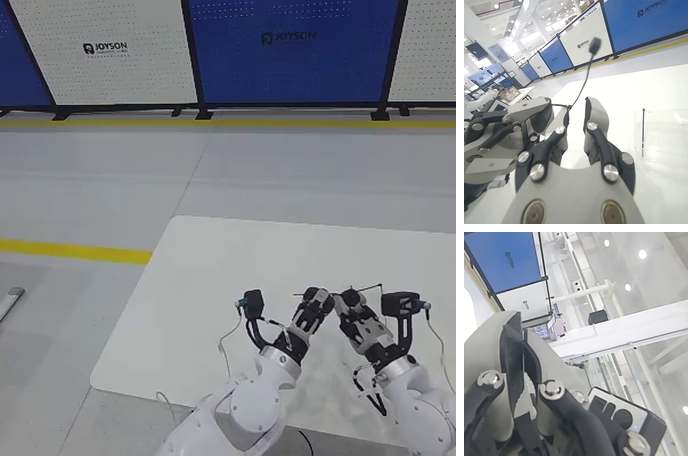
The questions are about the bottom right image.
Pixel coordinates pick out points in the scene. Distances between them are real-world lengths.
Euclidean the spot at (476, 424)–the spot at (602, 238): 17 ft
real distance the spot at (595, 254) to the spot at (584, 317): 4 ft
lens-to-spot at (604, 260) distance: 16 ft
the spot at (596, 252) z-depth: 16 ft
